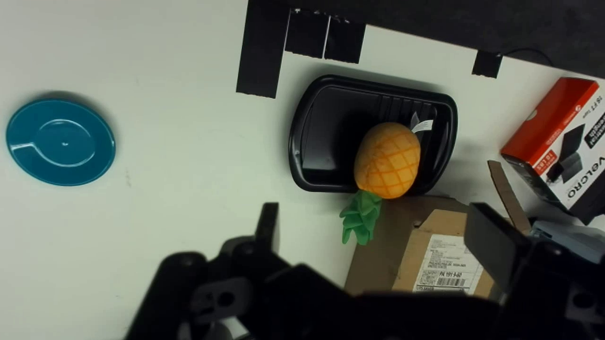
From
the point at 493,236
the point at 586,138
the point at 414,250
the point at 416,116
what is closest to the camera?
the point at 493,236

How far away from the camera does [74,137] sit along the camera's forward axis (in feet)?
1.239

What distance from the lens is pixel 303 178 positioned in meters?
0.457

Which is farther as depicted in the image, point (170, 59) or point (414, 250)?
point (414, 250)

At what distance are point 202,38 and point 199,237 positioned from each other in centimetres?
25.4

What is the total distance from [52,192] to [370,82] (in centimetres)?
39.9

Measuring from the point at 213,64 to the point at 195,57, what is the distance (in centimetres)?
2.1

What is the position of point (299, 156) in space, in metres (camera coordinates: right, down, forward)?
(-0.005, -0.019, 0.444)

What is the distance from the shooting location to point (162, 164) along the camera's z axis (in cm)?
42.3

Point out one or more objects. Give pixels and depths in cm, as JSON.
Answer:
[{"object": "pineapple plush toy", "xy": [388, 160], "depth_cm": 42.7}, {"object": "black tray", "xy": [321, 185], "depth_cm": 47.4}]

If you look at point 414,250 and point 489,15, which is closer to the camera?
point 414,250

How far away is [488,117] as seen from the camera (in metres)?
0.555

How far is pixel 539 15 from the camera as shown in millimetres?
1449

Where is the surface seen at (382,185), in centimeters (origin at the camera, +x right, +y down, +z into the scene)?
(10.0, 1.8, 44.1)

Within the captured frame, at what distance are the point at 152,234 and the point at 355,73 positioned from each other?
0.339 m

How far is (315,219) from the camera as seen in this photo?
522mm

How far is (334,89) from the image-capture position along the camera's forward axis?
45.2 cm

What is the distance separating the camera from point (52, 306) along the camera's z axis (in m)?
0.438
